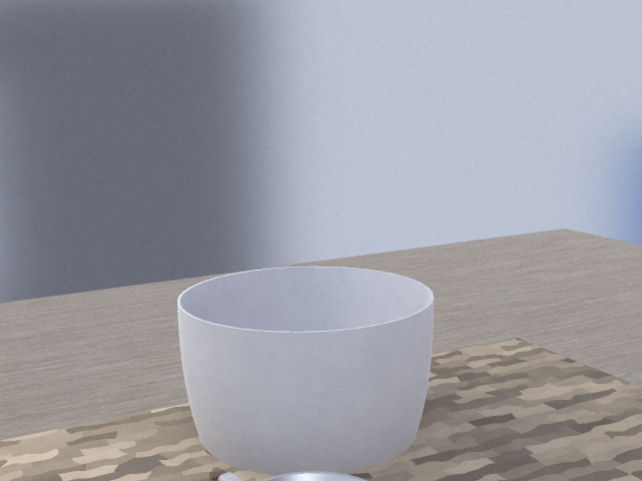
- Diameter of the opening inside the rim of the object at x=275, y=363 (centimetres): 23.8 centimeters
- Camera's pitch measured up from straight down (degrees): 79°
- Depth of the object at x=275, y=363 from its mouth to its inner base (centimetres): 13.3 centimeters
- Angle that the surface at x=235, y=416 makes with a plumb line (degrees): 8°
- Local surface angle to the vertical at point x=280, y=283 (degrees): 1°
